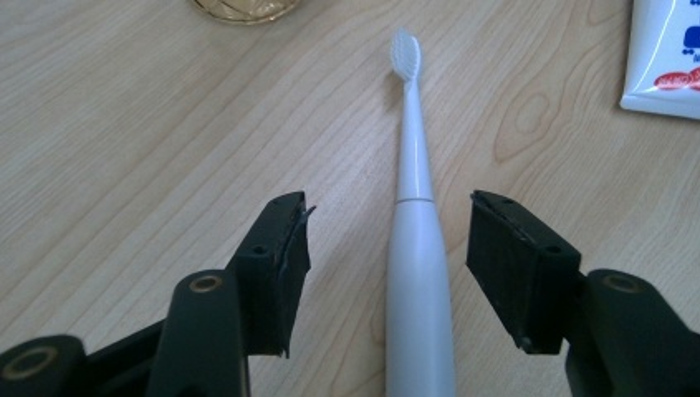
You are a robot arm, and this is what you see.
**Let me know the depth of the white toothbrush near (414, 240).**
Roughly 13.7 cm.

**How far does the camera sit from point (113, 205)?**
Somewhere near 15.8 cm.

**ok so point (275, 106) and point (431, 260), which one is further away from the camera in this shot**
Point (275, 106) sits farther back.

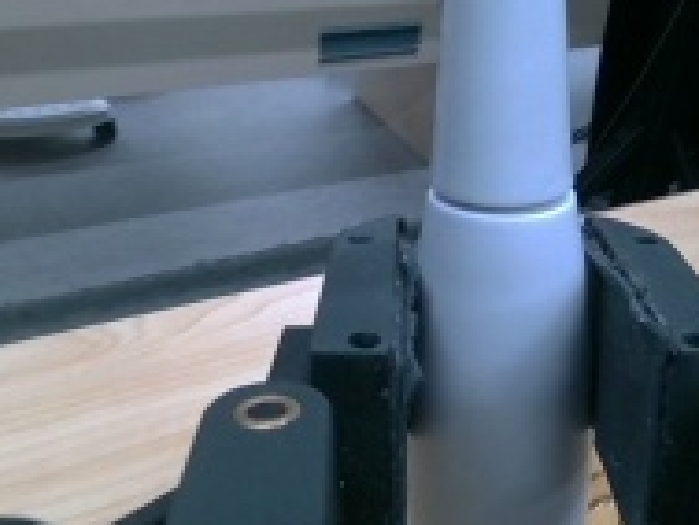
**Let me know the depth of point (308, 123).**
Roughly 199.1 cm.

**How far does the camera sit from point (630, 64)?**
Somewhere near 142.3 cm.

**ok so the white electric toothbrush near (497, 353) and point (220, 245), which one is further away from the camera in this shot**
Point (220, 245) sits farther back.

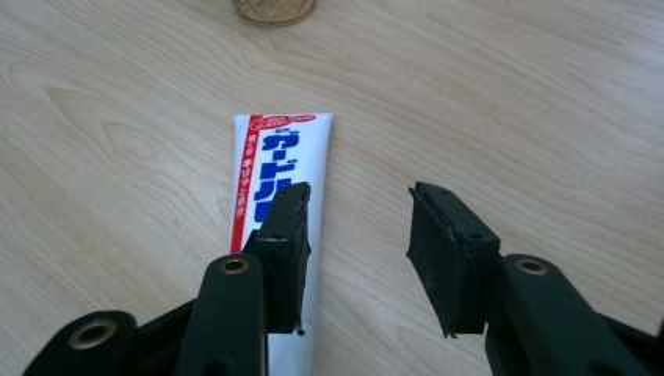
**Let me know the depth of the tube near (270, 174).**
Roughly 17.2 cm.

**How far does the camera sit from point (588, 290)?**
Somewhere near 17.2 cm.

**ok so point (569, 220) and point (270, 199), which one is further away from the camera in this shot**
Point (569, 220) sits farther back.

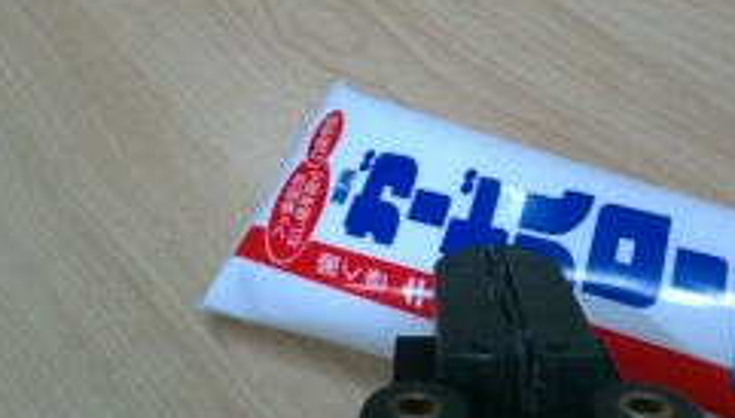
**Let me know the depth of point (172, 282).**
Roughly 15.3 cm.

**How far does the camera sit from point (22, 59)?**
Somewhere near 20.1 cm.

**ok so point (449, 7) and point (89, 413), which one is further away from the camera in this shot**
Point (449, 7) sits farther back.

